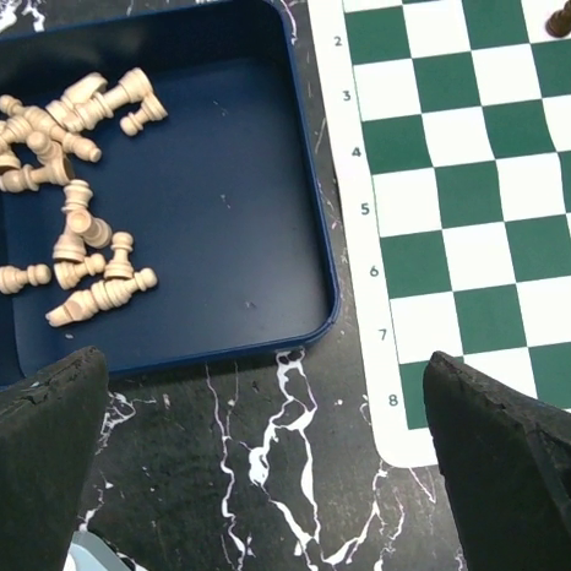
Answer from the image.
Give me the fingertip distance to the blue tray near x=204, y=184. Answer in centimetres. Round it.

About 19 centimetres from the blue tray.

Give me the fingertip distance to the board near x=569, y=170. Answer in centimetres. Round it.

About 26 centimetres from the board.

